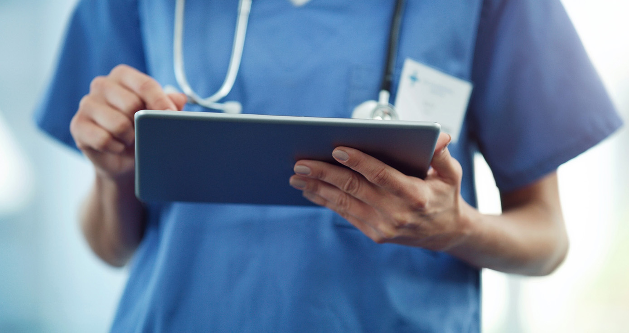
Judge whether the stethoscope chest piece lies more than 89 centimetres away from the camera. no
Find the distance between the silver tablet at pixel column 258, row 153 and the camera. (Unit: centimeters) It's 42.6 centimetres away.
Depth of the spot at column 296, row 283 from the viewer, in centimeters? Approximately 53.1 centimetres.
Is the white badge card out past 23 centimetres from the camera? yes
